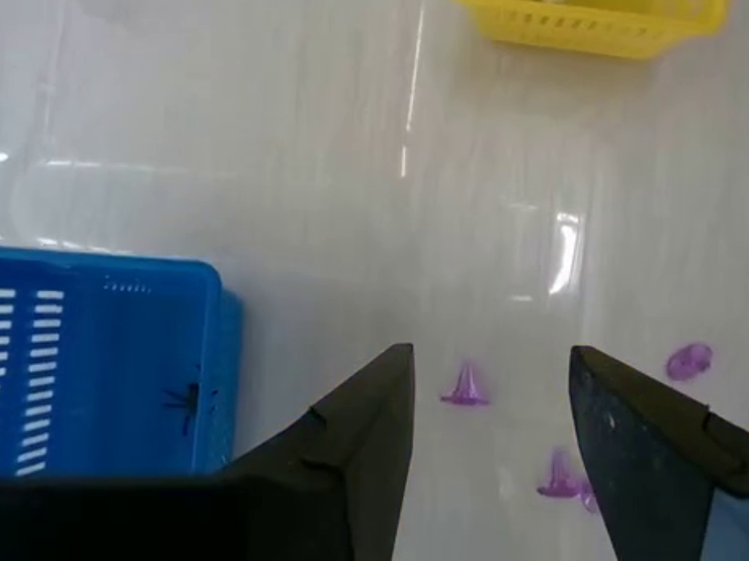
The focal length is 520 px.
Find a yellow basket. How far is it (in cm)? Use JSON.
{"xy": [595, 12], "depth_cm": 21.1}
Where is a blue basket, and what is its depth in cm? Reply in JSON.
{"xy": [81, 360], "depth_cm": 26.0}
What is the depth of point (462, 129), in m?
0.266
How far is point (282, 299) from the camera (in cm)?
26.5
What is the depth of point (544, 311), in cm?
26.1
